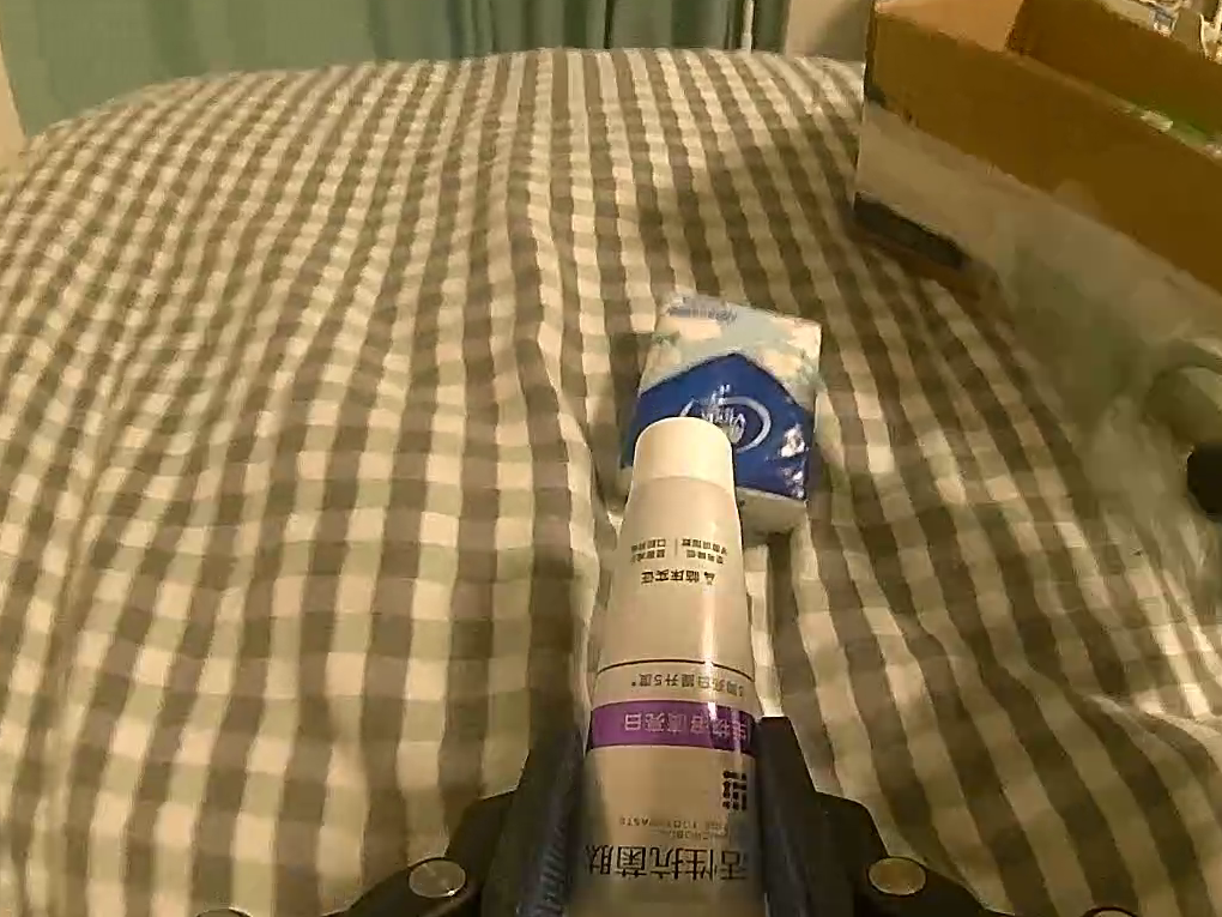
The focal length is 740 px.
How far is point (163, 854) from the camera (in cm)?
11.5
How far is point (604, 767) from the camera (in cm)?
10.6
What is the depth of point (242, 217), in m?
0.27
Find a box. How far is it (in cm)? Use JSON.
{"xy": [1024, 168], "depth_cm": 20.5}
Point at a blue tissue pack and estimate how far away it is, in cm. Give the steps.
Location: (738, 368)
Edges: (639, 391), (814, 432)
Size in pixels = √((814 − 639)² + (432 − 391)²) = 180 px
Real size ≈ 5.0 cm
Distance = focal length × real size ÷ size in pixels = 740 × 5.0 ÷ 180 = 20.6 cm
